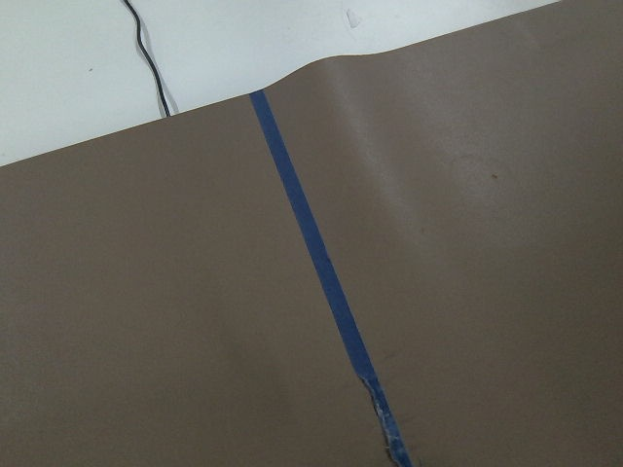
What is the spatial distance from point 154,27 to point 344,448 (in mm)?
449

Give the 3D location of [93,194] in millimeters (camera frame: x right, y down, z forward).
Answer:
(-139, -27, 288)

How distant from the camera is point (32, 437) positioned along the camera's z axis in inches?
9.31

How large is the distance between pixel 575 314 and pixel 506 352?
4.6 centimetres

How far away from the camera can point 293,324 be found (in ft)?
0.838

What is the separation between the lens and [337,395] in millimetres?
241

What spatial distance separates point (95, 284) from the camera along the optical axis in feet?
0.875

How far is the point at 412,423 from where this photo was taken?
0.770ft

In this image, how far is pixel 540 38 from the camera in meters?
0.327

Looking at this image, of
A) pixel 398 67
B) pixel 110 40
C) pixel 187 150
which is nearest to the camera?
pixel 187 150

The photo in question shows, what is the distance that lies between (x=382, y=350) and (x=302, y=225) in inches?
3.44

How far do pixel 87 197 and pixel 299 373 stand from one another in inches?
6.82

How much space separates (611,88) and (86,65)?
46.5 centimetres

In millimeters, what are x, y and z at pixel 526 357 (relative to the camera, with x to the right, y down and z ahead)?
(116, 66, 245)

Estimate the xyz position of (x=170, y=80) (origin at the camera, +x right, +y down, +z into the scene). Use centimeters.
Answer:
(-14.0, -15.5, 45.0)

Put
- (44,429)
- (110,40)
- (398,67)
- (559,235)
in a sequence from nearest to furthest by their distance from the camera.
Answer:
(44,429)
(559,235)
(398,67)
(110,40)

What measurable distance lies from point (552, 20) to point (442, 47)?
8.7 centimetres

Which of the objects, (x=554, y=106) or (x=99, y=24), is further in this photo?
(x=99, y=24)

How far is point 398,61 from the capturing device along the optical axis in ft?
1.056

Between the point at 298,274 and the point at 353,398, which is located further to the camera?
the point at 298,274

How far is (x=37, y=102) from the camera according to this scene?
44.1 cm

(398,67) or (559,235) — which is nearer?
(559,235)

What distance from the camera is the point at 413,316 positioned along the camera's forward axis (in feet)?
0.837
